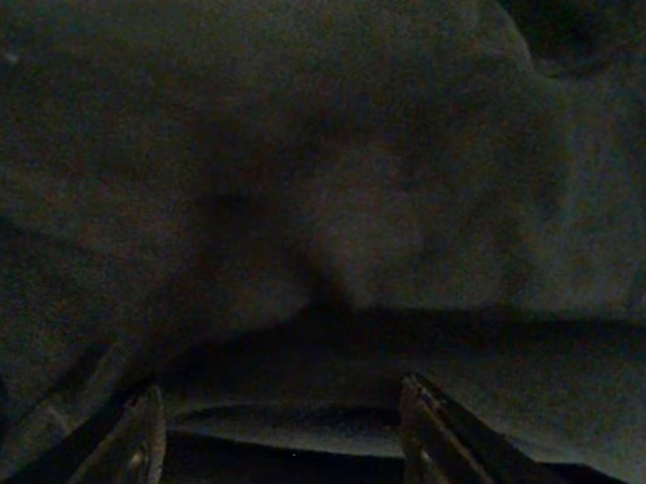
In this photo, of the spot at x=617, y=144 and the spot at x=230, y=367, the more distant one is the spot at x=617, y=144.
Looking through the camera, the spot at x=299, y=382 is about 0.102 m away.
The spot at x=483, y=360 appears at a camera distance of 0.119 m.
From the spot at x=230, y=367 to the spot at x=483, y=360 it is 0.067 m.
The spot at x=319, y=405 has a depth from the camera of 0.103 m.
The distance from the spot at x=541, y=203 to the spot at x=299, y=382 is 0.077 m.
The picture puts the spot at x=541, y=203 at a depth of 0.118 m.
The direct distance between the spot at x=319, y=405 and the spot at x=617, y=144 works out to 0.109 m.
